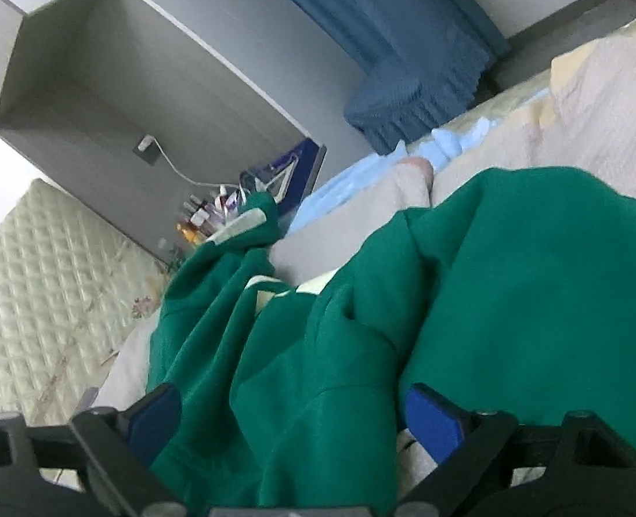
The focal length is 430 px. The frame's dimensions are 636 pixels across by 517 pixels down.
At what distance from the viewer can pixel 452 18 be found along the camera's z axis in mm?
1223

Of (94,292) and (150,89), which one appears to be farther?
(150,89)

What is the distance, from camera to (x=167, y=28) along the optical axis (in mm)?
1092

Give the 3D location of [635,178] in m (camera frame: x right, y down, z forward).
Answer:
(0.203, -0.055, 0.216)

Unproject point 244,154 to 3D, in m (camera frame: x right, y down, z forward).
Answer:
(-0.247, -0.354, 1.410)

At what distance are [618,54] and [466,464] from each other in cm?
38.3

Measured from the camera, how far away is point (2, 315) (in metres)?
0.854

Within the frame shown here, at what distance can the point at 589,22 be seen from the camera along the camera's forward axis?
138.7 cm

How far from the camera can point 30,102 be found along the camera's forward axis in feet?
3.698

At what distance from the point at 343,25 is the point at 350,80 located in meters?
0.331

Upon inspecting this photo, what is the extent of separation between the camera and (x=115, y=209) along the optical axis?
1239mm

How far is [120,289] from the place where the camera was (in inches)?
43.87

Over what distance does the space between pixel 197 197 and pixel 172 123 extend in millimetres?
281

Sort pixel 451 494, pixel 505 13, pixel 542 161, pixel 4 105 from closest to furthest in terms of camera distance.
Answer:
pixel 451 494 < pixel 542 161 < pixel 4 105 < pixel 505 13

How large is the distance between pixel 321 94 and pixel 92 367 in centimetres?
115.4

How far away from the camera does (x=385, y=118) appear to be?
4.470 ft

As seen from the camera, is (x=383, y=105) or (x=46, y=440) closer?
(x=46, y=440)

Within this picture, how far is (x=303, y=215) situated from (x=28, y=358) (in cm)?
77.3

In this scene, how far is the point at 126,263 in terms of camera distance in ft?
3.798

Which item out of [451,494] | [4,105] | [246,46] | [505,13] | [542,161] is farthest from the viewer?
[505,13]

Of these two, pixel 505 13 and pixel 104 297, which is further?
pixel 505 13

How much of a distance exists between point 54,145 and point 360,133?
105.7 centimetres

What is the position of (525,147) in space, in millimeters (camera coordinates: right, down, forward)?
(189, -103, 350)
